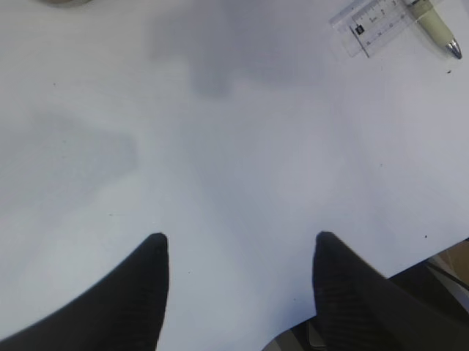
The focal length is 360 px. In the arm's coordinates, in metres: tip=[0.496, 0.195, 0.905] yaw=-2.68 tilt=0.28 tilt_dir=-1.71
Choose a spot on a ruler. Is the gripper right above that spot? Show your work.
Ruler: at (368, 23)
Where the gripper would land: (207, 184)
Offset right in the image ≈ 0.112 m
Offset up in the image ≈ 0.111 m
Image right, in the arm's axes = (cos(yaw), sin(yaw)) = (cos(-2.68), sin(-2.68)) = (-0.895, -0.445)
Image up, in the arm's axes = (-sin(yaw), cos(yaw)) = (0.445, -0.895)
Move = offset right * image right + offset up * image up = 0.112 * (-0.895, -0.445) + 0.111 * (0.445, -0.895) = (-0.051, -0.149) m
Target = tip + move = (0.496, 0.195) + (-0.051, -0.149) = (0.445, 0.046) m
Length of the move = sqrt((-0.051)^2 + (-0.149)^2) = 0.157 m
Lined up (within 0.02 m)? 0.157 >= 0.02, so no
